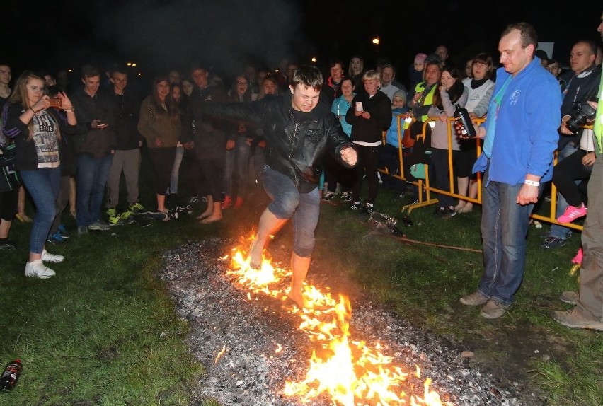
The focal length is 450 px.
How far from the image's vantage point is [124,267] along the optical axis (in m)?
5.95

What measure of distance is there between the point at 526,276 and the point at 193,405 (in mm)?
4115

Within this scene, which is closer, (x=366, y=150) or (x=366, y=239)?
(x=366, y=239)

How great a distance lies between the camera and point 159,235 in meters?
7.20

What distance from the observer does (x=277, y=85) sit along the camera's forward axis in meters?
8.73

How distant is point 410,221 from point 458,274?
6.73ft

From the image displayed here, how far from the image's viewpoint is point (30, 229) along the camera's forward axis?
24.8ft

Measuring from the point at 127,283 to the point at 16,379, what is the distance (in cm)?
184

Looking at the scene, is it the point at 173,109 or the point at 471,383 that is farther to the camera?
the point at 173,109

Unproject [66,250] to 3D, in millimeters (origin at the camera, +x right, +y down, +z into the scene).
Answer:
(-3505, 701, 6680)

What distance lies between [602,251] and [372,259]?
8.86 feet

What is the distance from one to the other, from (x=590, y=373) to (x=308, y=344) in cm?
234

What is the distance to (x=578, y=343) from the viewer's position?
408 centimetres

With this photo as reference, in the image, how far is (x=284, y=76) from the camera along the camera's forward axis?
10.1 metres

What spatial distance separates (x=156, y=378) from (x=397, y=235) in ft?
14.1

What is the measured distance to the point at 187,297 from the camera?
5078 millimetres

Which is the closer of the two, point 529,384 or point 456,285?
point 529,384

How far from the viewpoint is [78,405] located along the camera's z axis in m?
3.48

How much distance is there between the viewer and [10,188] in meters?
6.42

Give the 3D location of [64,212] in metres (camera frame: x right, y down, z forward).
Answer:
(-4.47, 0.18, 8.48)

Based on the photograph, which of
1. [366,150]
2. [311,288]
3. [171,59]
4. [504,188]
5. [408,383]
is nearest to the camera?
[408,383]

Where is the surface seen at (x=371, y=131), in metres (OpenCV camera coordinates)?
(1.23, -1.27, 7.92)

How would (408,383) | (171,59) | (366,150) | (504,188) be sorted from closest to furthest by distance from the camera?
(408,383)
(504,188)
(366,150)
(171,59)
